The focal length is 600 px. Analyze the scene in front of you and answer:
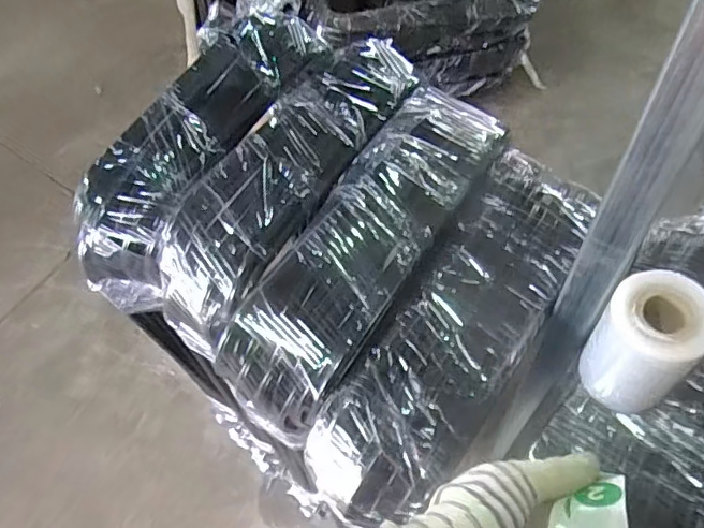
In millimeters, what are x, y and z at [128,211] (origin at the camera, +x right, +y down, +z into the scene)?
(-209, -49, 563)

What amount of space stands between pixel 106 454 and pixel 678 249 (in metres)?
1.23

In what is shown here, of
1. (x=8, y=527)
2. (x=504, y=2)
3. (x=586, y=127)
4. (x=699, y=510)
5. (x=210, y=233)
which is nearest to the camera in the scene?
(x=699, y=510)

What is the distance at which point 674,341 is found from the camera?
1.160ft

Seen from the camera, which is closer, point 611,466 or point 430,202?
point 611,466

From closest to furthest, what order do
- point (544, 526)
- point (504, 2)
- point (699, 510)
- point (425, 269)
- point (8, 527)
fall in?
1. point (544, 526)
2. point (699, 510)
3. point (425, 269)
4. point (8, 527)
5. point (504, 2)

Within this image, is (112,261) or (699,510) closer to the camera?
(699,510)

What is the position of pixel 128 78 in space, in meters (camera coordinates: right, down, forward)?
(-0.654, -0.541, 1.763)

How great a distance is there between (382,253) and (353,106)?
6.82 inches

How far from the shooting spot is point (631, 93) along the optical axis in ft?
5.48

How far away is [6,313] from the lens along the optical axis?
148.0cm

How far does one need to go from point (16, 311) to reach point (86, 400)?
0.31 metres

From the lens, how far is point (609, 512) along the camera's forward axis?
0.999 feet

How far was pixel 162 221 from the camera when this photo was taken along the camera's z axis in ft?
1.81

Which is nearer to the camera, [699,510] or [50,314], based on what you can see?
[699,510]

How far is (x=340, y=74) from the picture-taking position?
61.5 cm

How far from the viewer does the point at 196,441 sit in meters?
1.32

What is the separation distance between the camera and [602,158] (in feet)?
5.63

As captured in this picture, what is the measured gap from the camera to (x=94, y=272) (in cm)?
57.9

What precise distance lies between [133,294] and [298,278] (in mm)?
223

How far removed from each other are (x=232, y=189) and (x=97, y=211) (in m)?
0.13

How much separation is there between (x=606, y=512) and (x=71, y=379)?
1349 millimetres

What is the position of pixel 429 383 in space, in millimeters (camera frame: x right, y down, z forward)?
(57, 88, 441)
